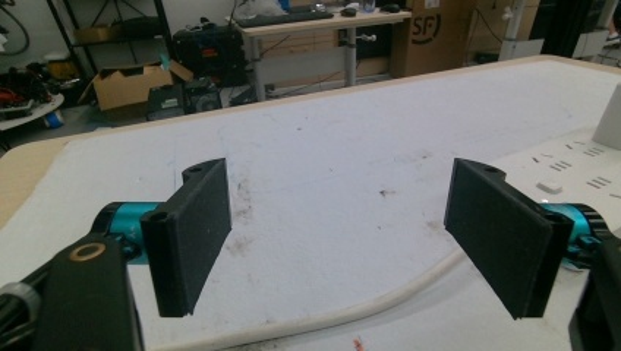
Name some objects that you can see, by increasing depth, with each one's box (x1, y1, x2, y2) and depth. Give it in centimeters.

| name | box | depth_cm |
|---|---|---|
| white power strip | [492, 129, 621, 234] | 23.5 |
| wooden desk | [0, 57, 621, 351] | 26.9 |
| black keyboard | [236, 12, 334, 28] | 142.4 |
| wooden desk | [237, 9, 412, 101] | 186.7 |
| large cardboard box | [92, 61, 193, 111] | 208.2 |
| large cardboard box | [390, 0, 476, 78] | 247.0 |

